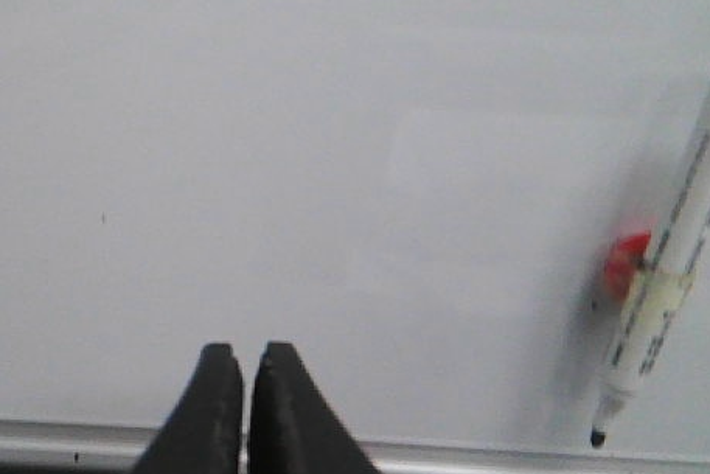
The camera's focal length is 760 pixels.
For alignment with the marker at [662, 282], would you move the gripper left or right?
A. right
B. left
A.
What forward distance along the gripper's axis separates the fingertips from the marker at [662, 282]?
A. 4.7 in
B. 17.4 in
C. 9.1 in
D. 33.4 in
A.
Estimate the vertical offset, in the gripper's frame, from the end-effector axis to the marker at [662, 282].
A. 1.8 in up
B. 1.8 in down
B.
